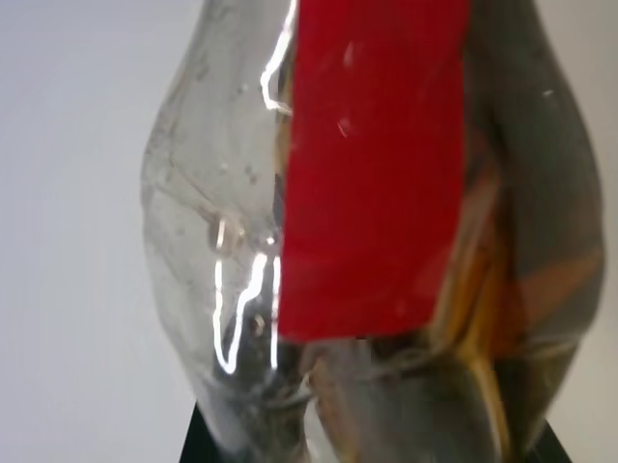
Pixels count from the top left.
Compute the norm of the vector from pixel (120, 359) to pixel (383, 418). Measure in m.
0.282 m
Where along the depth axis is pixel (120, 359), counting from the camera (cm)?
29.3 cm
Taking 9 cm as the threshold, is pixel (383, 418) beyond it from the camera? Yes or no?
No
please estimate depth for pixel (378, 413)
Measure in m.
0.070 m
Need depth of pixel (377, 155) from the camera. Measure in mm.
151 mm
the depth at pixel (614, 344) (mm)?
267 mm
